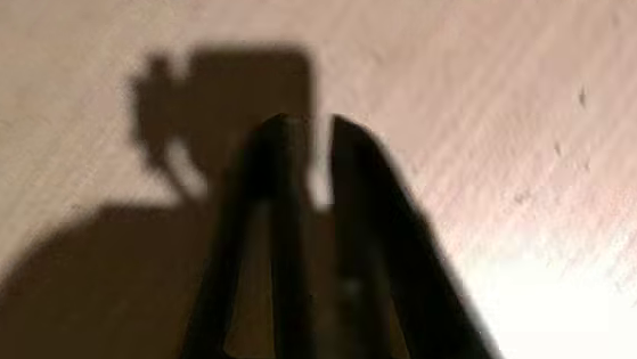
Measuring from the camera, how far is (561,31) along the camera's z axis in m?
0.278

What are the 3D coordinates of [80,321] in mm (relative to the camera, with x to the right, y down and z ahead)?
(-95, 57, 288)

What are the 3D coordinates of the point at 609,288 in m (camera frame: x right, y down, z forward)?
(0.098, 0.037, 0.264)

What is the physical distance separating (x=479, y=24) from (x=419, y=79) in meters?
0.030

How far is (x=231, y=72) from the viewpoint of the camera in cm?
29.3

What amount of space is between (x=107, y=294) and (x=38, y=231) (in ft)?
0.132

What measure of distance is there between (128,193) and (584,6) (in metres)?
0.186

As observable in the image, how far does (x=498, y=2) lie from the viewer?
28.3cm

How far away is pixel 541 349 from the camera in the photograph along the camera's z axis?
26.3 cm

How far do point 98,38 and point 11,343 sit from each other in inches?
5.14

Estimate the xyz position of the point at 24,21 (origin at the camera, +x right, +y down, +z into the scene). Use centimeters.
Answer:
(-12.7, -6.8, 30.7)

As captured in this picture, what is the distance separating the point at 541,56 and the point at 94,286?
192mm

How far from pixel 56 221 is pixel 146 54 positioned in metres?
0.078

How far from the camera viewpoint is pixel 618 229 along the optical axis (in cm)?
26.7

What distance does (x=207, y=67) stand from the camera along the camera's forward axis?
29.4 centimetres

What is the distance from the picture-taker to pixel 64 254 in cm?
29.2

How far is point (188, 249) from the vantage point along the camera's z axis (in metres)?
0.287

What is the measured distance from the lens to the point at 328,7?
0.291m
